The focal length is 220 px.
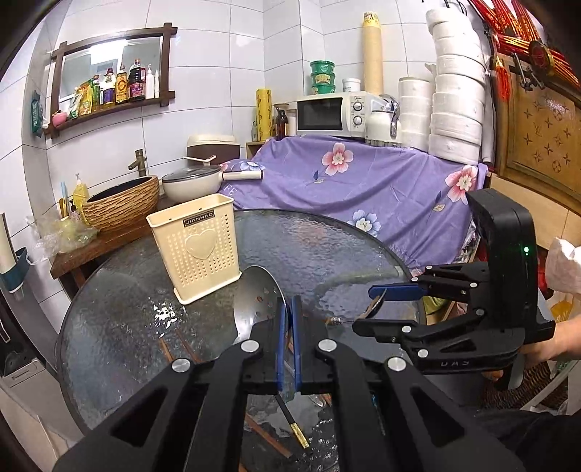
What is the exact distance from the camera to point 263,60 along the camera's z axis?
4.055 feet

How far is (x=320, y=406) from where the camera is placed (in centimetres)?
20.2

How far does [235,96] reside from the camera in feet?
4.022

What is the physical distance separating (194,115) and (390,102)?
1.116 m

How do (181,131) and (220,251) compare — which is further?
(181,131)

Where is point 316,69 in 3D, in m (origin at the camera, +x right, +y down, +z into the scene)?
(0.155, -1.031, 0.997)

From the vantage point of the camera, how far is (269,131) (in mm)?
1301

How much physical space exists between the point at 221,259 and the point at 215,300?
0.073 meters

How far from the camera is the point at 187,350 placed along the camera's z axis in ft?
0.902

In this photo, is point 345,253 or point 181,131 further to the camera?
point 181,131

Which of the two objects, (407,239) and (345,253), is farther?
(407,239)

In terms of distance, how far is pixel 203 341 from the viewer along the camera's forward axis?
0.291 metres

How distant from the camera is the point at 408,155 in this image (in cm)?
75.5

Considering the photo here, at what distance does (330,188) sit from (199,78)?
42.25 inches

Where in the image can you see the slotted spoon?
[256, 301]

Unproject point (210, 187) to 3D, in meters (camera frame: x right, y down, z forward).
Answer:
(-0.343, -0.251, 0.899)

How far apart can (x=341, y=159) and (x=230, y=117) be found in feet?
2.753

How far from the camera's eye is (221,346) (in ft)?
0.932
